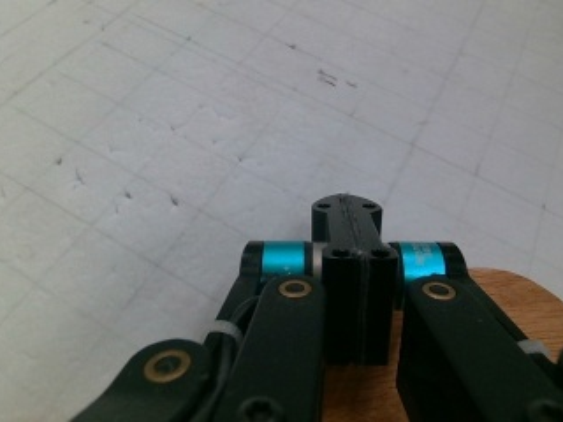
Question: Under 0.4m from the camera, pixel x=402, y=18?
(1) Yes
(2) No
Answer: (1) Yes

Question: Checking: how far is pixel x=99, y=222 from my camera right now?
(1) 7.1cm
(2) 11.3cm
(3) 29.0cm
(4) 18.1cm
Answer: (2) 11.3cm

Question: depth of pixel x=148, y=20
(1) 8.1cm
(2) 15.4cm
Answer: (2) 15.4cm

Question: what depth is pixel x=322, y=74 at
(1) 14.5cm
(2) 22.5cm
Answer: (1) 14.5cm

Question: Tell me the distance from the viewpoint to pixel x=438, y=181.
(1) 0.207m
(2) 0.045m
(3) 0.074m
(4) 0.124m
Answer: (4) 0.124m

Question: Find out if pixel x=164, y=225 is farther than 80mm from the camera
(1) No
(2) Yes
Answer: (2) Yes

